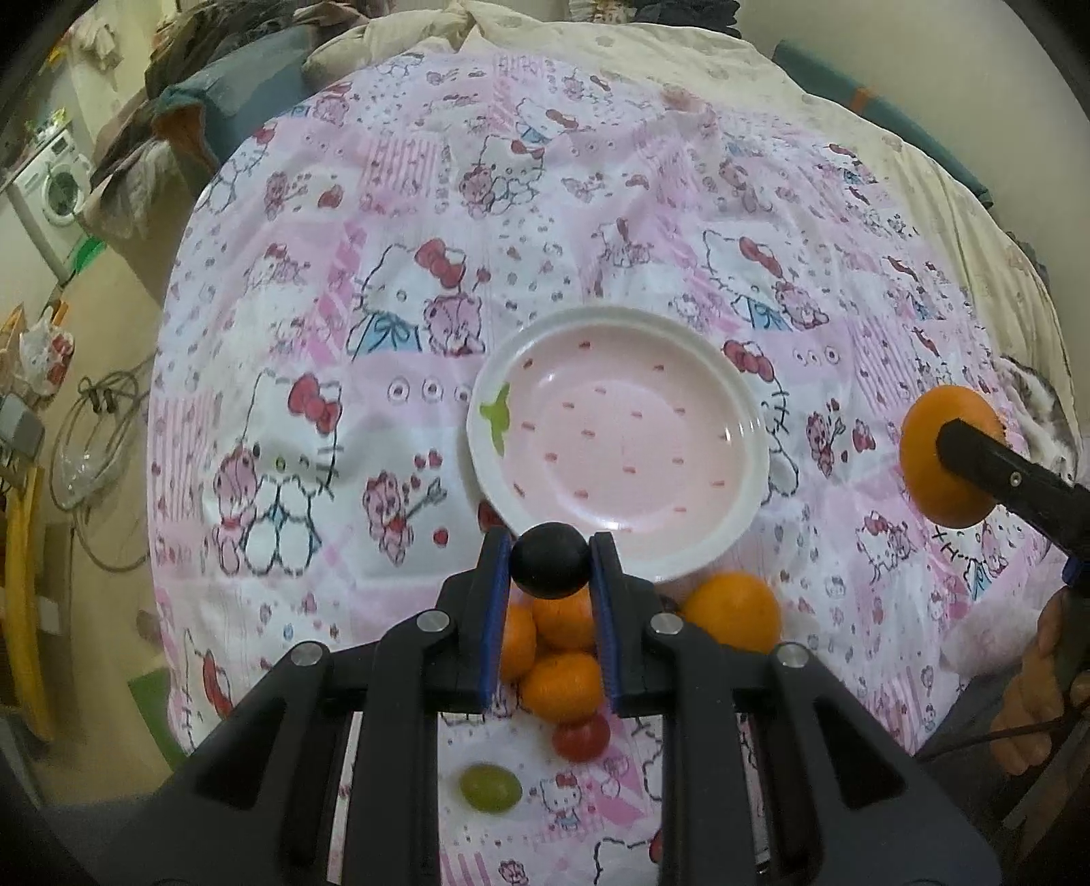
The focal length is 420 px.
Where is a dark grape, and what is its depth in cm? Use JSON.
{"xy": [550, 561], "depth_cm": 11.0}
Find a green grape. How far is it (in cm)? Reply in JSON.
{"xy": [488, 788], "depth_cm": 15.5}
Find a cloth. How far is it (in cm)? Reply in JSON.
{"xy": [381, 354], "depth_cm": 26.8}
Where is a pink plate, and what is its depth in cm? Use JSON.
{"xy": [750, 437], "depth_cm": 27.3}
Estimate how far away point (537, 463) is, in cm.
26.7
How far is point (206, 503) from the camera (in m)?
0.209
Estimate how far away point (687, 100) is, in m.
0.476
